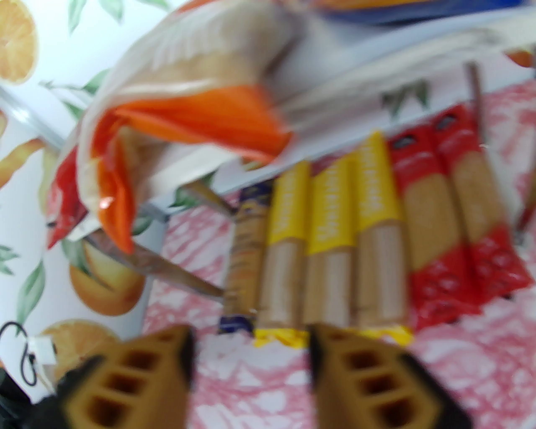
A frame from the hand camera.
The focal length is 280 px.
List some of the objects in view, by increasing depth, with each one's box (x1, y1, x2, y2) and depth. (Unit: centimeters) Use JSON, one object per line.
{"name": "orange and white plastic bag", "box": [76, 0, 293, 253], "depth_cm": 7.3}
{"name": "red spaghetti package", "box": [389, 125, 478, 330], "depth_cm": 21.6}
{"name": "yellow spaghetti package", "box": [353, 132, 409, 331], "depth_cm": 26.3}
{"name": "yellow spaghetti package", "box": [302, 156, 354, 328], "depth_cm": 31.4}
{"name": "yellow spaghetti package", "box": [255, 161, 310, 345], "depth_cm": 33.0}
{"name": "blue spaghetti package", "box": [219, 180, 273, 335], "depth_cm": 40.1}

